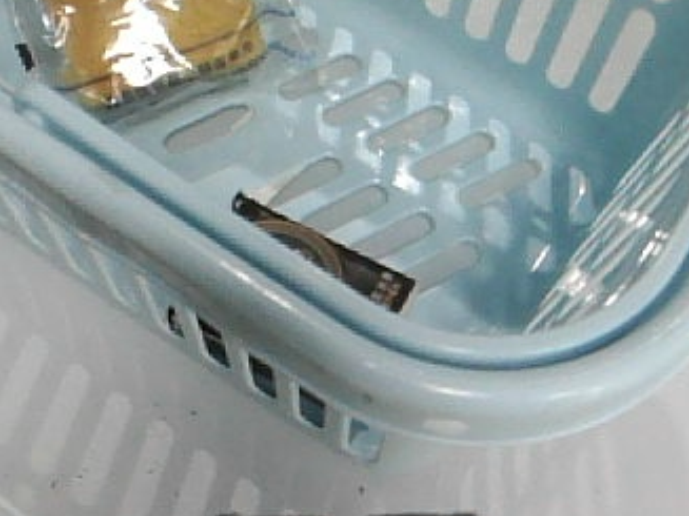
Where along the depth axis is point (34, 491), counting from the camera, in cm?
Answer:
35.9
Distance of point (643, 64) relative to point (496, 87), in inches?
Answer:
2.7
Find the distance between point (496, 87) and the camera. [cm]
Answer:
43.0
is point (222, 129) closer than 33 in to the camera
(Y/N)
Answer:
Y.
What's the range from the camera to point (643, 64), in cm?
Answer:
37.8
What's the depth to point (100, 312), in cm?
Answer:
39.0
